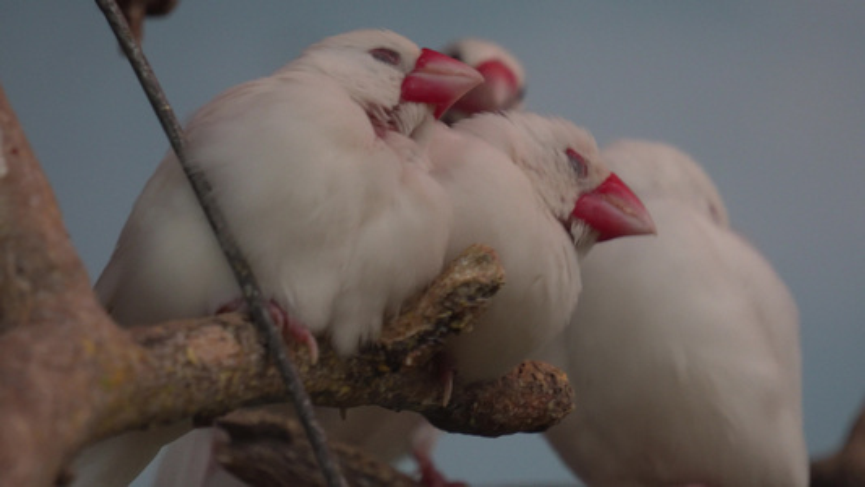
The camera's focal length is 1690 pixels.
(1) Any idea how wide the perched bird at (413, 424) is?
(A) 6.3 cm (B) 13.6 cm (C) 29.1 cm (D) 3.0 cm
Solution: (A)
